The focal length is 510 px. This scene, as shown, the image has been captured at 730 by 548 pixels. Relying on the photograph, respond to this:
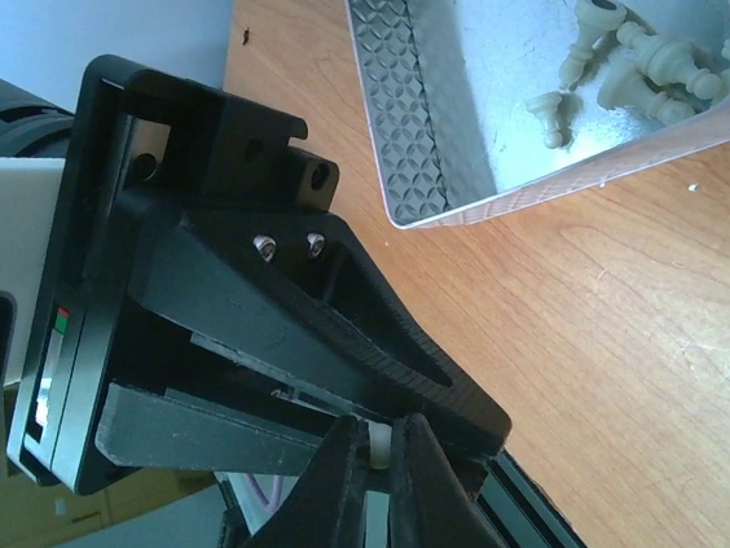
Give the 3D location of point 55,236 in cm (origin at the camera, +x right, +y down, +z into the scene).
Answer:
(-6.6, -0.8, 10.9)

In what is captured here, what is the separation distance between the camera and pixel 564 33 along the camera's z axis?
221 mm

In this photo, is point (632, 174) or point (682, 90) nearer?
point (682, 90)

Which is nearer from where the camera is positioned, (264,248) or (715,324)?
(264,248)

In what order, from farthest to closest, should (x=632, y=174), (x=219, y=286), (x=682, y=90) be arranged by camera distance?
(x=632, y=174) > (x=682, y=90) > (x=219, y=286)

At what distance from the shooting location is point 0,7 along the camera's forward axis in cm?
48.3

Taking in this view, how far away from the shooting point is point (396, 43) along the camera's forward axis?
29.1 cm

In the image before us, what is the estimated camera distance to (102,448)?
109mm

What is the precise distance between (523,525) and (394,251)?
184mm

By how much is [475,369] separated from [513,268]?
0.070 m

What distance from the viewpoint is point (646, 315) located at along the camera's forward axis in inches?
8.28

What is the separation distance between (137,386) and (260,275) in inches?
1.37

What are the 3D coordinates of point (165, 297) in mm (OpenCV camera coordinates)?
(-39, 5, 100)

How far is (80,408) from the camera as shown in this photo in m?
0.111

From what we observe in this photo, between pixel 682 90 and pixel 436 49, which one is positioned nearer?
pixel 682 90

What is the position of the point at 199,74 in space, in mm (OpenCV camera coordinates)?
(-201, -243, 613)

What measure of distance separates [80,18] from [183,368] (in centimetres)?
55.6

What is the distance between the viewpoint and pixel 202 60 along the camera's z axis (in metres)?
0.603

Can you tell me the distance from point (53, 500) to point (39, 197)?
3095 millimetres

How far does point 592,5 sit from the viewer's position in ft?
0.622

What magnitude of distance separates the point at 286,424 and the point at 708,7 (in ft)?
0.654

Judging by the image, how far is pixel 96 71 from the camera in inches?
3.99

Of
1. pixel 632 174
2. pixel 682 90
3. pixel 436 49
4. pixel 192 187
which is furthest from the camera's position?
pixel 436 49
